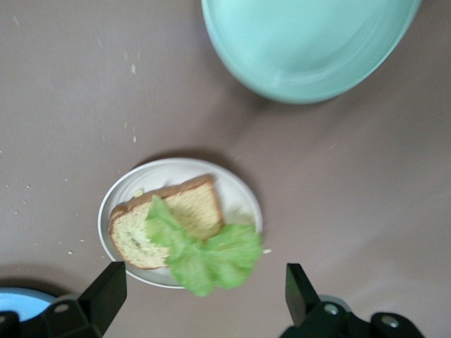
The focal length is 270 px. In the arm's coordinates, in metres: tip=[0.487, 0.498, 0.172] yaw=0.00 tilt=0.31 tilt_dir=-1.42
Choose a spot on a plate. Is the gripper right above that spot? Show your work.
Plate: at (113, 205)
Going straight down, the gripper lands at: (208, 164)
Gap right in the picture ≈ -0.117 m
Gap up in the picture ≈ -0.051 m
Picture right, in the arm's axes = (cos(yaw), sin(yaw)) = (cos(0.00), sin(0.00)) = (1.000, 0.000)
Picture up, in the arm's axes = (-sin(yaw), cos(yaw)) = (0.000, 1.000)
Move = gap right × picture right + gap up × picture up = -0.117 × (1.000, 0.000) + (-0.051) × (0.000, 1.000) = (-0.117, -0.051) m
New position = tip + move = (0.487, 0.498) + (-0.117, -0.051) = (0.370, 0.447) m
Length of the move = √((-0.117)² + (-0.051)²) = 0.128 m
Lined up (within 0.02 m)? 0.128 ≥ 0.02, so no
